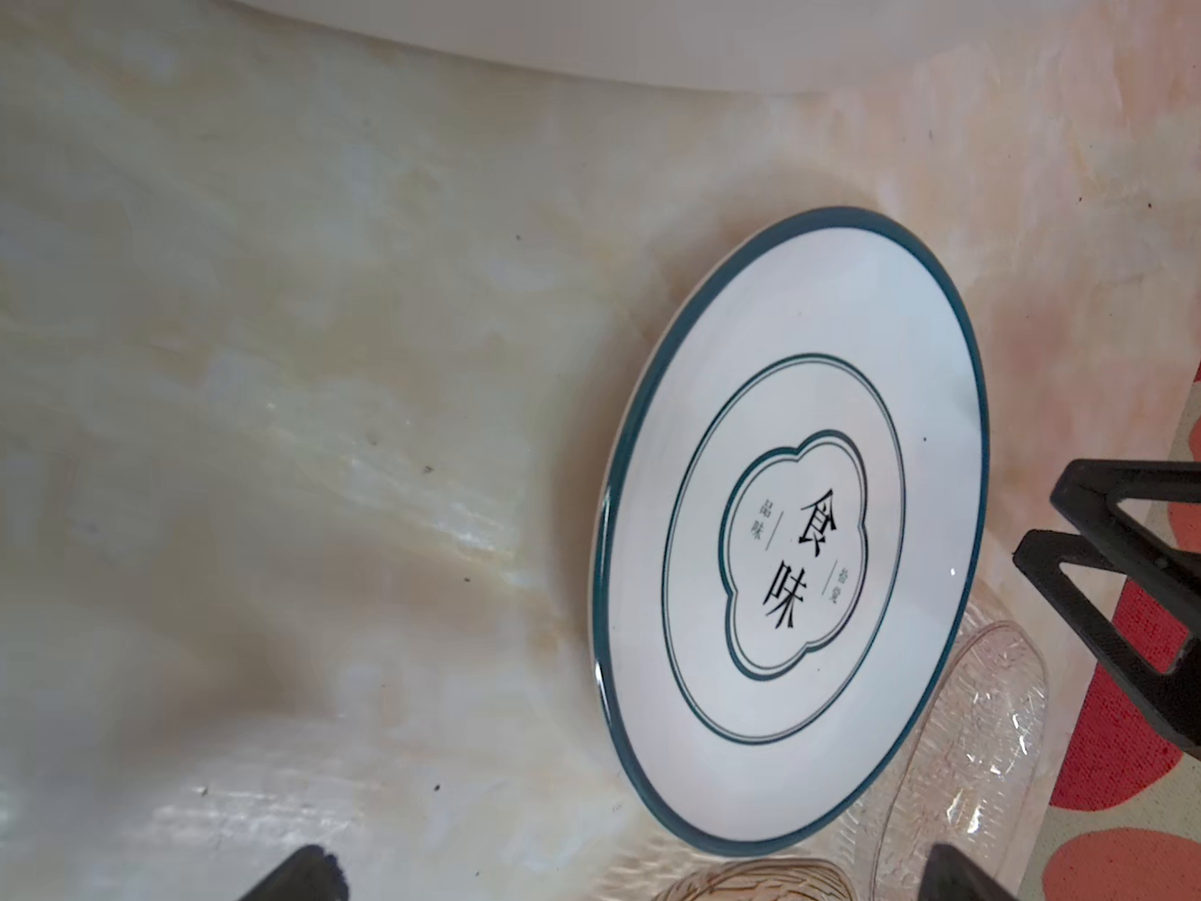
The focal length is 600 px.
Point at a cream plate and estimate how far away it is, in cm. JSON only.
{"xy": [792, 507], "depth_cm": 18.7}
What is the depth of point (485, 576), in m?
0.137
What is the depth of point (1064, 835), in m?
0.451
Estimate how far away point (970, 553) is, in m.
0.237
